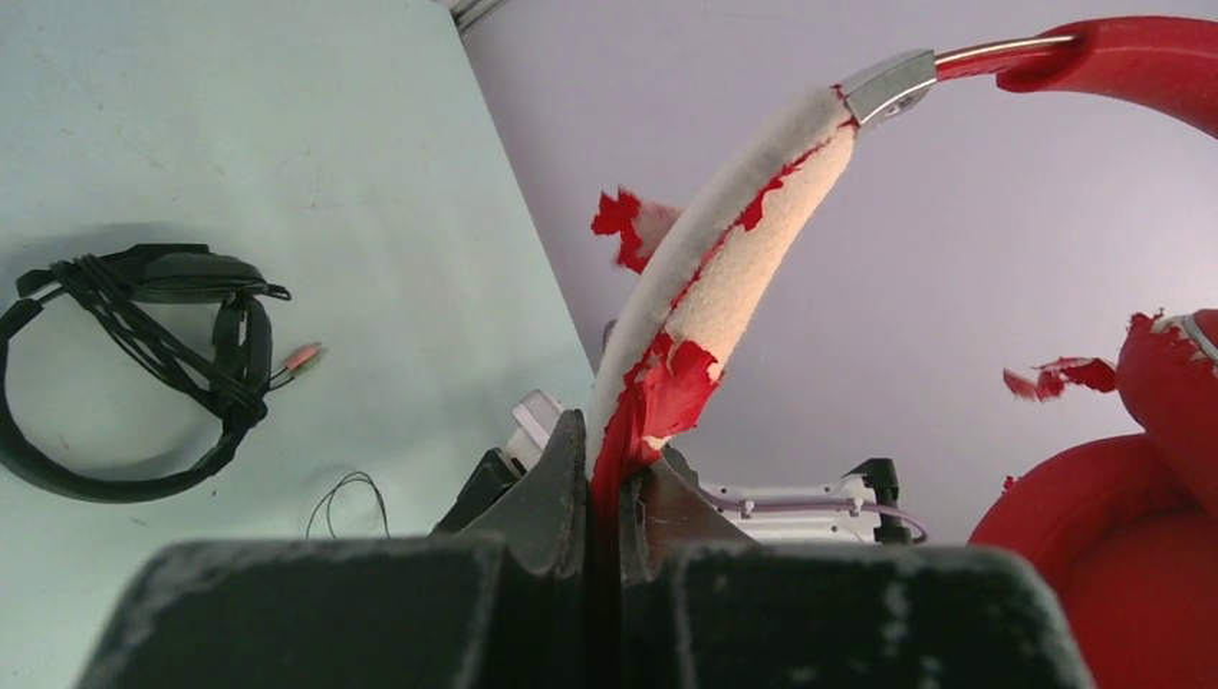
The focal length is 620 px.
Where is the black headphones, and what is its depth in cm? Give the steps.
Position in the image: (158, 273)
Opposite edges: (145, 244), (145, 500)
Size in pixels = 500 - 244 = 256 px
Actual size: about 17.8 cm
Distance from the camera = focal length * actual size / size in pixels = 620 * 17.8 / 256 = 43.1 cm
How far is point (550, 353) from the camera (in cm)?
87.7
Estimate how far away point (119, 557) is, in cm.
40.8
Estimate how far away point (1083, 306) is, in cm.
70.3
